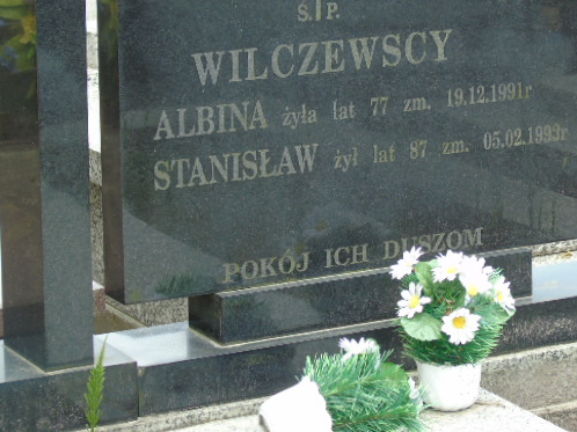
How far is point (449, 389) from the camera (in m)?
3.719
